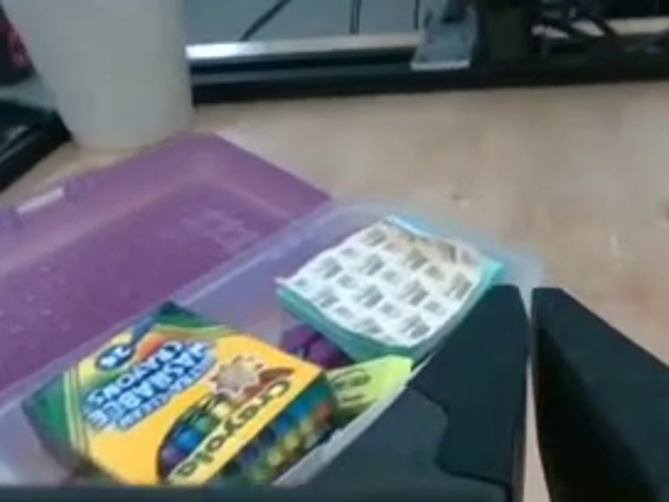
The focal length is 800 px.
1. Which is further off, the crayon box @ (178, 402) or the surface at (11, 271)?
The more distant is the surface at (11, 271).
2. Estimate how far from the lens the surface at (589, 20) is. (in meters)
Estimated at 0.660 m.
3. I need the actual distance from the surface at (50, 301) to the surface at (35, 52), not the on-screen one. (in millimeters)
Estimated: 260 mm.
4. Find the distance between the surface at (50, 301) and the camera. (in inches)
Estimated at 17.2 in.
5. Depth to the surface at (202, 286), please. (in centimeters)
Maybe 38.3 cm.
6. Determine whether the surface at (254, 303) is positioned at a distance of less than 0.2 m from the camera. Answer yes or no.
no
